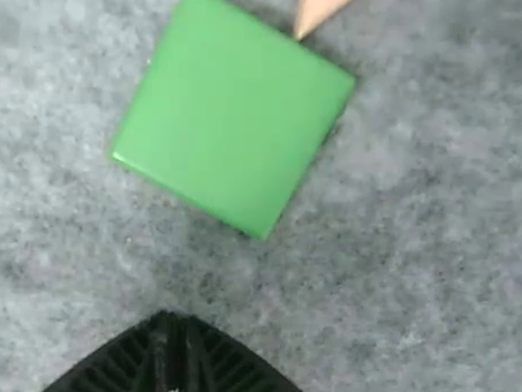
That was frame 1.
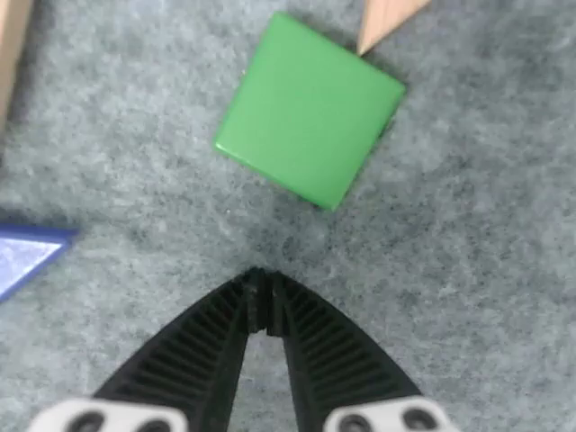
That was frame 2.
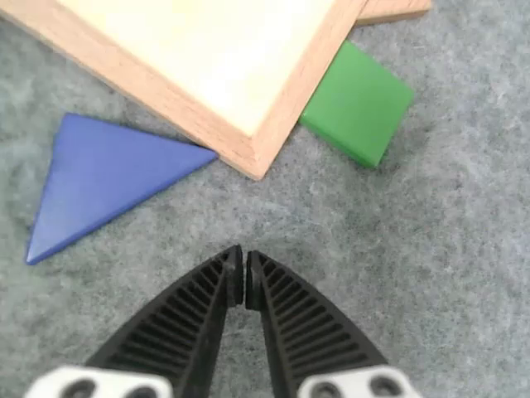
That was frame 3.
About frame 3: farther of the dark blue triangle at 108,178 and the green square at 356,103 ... the green square
